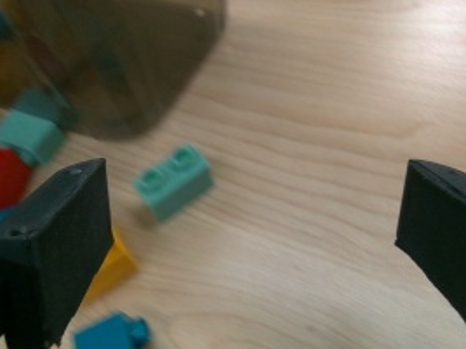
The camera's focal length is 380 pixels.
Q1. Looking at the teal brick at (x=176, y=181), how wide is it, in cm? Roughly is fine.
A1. About 2 centimeters across.

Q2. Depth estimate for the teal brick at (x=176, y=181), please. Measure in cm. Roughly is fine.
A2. Close to 16 centimeters.

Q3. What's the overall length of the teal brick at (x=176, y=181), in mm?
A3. I make the teal brick at (x=176, y=181) about 31 millimeters.

